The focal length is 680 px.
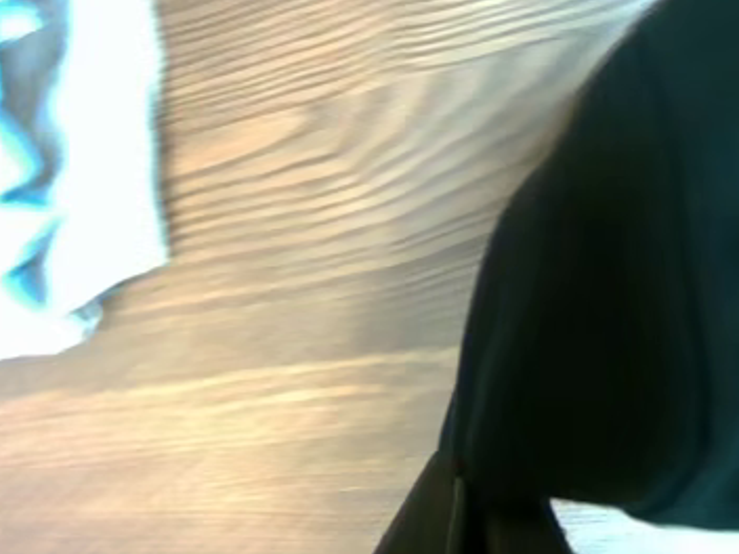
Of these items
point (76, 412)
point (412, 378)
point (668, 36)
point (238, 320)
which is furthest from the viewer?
point (76, 412)

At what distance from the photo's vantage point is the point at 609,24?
25.8cm

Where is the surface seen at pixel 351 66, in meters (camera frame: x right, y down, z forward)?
(-0.007, -0.094, 0.306)

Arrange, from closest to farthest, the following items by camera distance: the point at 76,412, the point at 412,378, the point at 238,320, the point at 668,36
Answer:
the point at 668,36, the point at 412,378, the point at 238,320, the point at 76,412

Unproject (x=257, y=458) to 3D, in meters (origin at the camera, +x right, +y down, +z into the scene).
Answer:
(-0.058, 0.096, 0.381)

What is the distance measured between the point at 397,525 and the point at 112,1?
1.060ft

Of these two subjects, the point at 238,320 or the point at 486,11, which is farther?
the point at 238,320

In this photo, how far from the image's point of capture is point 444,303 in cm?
31.6

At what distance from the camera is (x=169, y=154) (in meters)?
0.35

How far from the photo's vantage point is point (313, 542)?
0.38m

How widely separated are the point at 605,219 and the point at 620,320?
4.0 centimetres

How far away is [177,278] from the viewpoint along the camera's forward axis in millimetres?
371

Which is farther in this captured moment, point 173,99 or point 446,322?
point 173,99

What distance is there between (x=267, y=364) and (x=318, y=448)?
51 millimetres

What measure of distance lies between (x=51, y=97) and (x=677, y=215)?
0.28 m

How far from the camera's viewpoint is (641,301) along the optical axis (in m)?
0.25

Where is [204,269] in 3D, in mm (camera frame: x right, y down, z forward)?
(-82, -4, 364)

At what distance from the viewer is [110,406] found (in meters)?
0.41

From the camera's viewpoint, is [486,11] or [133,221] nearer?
[486,11]

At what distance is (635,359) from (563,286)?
0.04 metres

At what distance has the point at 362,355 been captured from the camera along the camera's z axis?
340 millimetres

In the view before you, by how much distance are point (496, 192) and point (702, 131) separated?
9.0 cm

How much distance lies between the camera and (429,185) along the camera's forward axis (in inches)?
12.02
